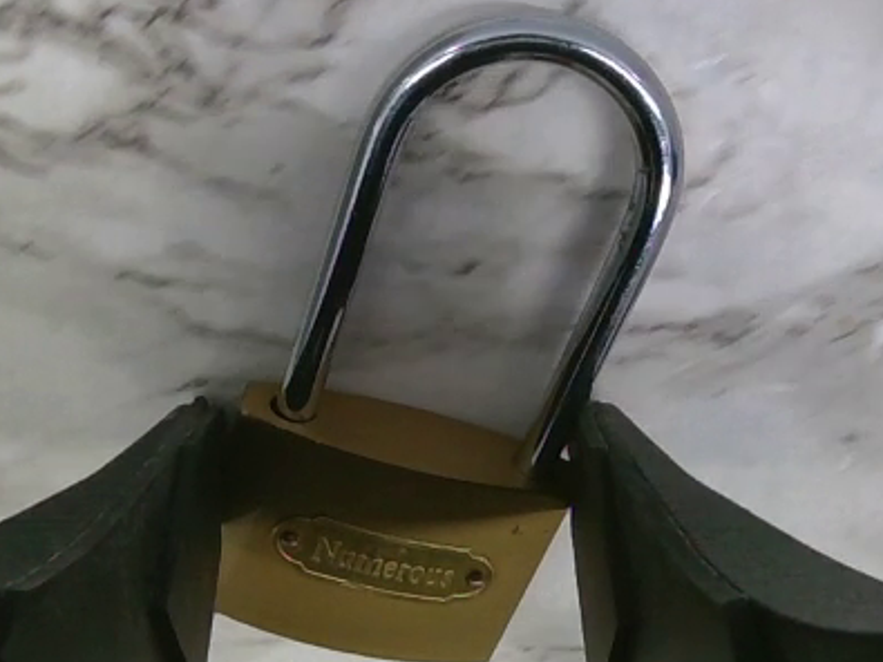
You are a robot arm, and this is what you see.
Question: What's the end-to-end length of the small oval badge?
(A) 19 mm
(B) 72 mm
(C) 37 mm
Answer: C

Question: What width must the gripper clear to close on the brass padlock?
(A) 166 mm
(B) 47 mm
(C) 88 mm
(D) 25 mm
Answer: B

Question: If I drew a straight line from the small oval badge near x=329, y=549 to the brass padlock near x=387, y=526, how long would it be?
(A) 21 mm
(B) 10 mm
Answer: B

